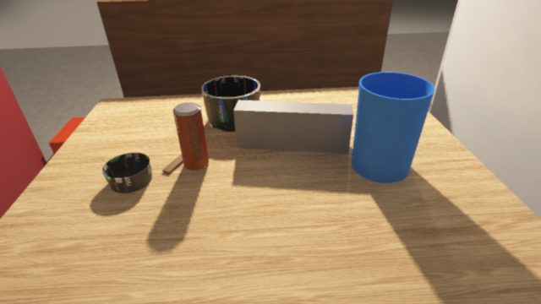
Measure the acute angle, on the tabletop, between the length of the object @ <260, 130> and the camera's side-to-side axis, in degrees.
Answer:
7°
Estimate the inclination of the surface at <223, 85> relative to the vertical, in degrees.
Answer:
2°
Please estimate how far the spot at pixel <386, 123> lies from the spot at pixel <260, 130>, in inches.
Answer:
10.5 in
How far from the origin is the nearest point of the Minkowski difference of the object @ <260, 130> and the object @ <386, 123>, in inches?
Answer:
0.4 in
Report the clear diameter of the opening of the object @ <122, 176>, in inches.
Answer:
3.4 in
